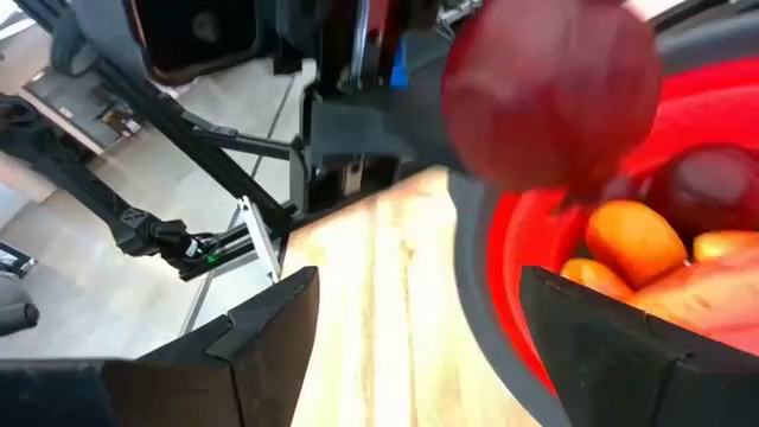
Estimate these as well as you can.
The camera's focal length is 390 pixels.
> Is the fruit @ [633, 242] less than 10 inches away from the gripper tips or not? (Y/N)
Y
